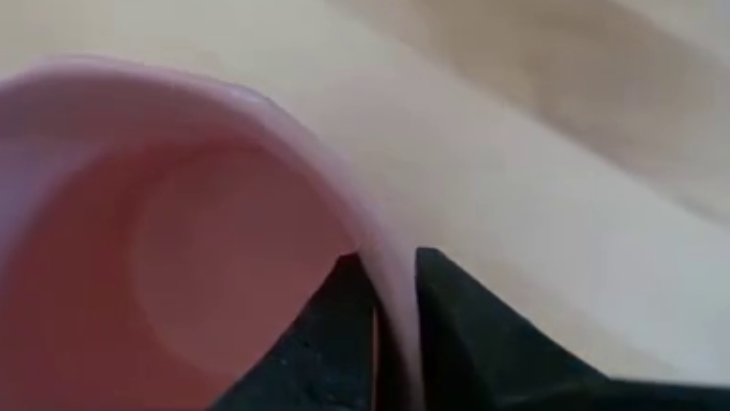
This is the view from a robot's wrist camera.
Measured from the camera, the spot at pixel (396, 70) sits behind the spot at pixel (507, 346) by 13.6cm.
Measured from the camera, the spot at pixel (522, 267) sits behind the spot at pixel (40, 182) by 8.2cm.
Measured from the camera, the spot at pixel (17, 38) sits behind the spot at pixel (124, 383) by 7.7cm.
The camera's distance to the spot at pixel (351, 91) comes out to 21.0cm.
